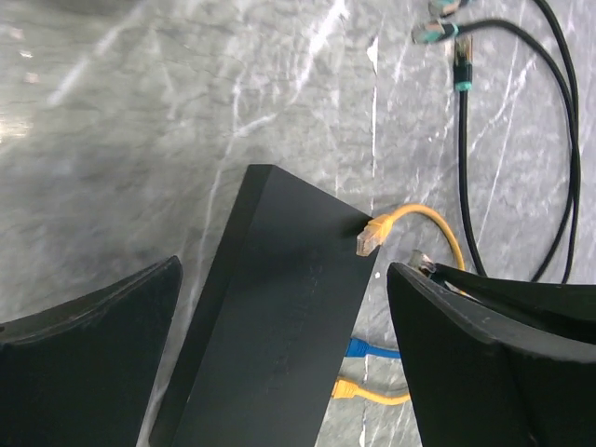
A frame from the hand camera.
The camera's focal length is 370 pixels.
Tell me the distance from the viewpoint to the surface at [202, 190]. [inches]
The surface at [202, 190] sits about 7 inches away.
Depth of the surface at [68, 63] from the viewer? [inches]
It's roughly 6 inches from the lens.
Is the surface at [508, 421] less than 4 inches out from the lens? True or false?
true
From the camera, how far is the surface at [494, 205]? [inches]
About 15 inches.
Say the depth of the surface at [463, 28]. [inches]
It's about 12 inches away.
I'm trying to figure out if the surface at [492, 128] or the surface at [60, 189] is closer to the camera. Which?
Going with the surface at [60, 189].
